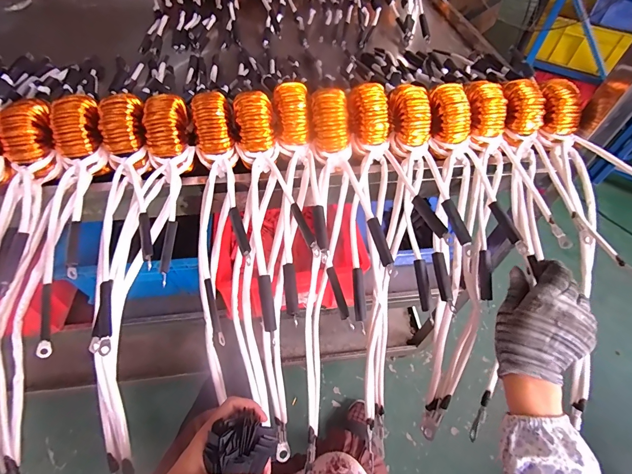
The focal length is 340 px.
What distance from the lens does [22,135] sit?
0.388 meters

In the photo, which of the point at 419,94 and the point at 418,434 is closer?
the point at 419,94

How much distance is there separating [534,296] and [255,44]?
83.1 centimetres

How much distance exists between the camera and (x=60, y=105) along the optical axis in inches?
15.75

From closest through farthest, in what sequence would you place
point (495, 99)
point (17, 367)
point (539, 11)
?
1. point (17, 367)
2. point (495, 99)
3. point (539, 11)

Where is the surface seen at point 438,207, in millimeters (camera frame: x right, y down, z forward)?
(151, -37, 419)

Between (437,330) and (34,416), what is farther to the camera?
(34,416)

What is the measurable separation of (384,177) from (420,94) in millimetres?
115

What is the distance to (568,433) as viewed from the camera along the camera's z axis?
31.7 centimetres

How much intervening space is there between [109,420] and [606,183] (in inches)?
94.40

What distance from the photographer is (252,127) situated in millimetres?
419

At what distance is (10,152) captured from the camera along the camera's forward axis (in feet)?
1.271

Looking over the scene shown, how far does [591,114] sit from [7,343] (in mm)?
775

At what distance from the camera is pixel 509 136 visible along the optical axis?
1.517 ft

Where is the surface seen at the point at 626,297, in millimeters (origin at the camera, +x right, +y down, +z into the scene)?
(1368, 266, 1491)

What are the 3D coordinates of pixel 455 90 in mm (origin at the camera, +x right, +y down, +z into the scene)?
(182, -190, 441)

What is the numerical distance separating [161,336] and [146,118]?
817 mm

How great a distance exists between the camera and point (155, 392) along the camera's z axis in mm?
1089

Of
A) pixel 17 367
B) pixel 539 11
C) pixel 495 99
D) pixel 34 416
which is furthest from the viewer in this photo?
pixel 539 11

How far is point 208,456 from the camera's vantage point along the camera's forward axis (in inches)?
12.69

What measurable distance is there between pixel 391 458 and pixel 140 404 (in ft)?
2.697

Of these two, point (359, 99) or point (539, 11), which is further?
point (539, 11)

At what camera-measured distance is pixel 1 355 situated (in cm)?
37.5
